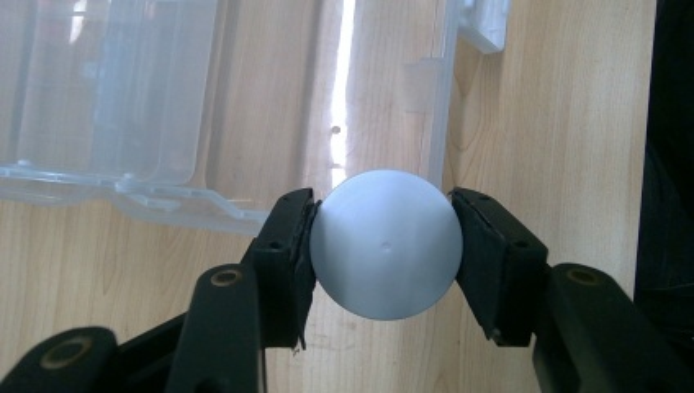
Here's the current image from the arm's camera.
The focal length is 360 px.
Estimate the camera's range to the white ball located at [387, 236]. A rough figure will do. The depth is 9cm.
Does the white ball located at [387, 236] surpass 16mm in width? yes
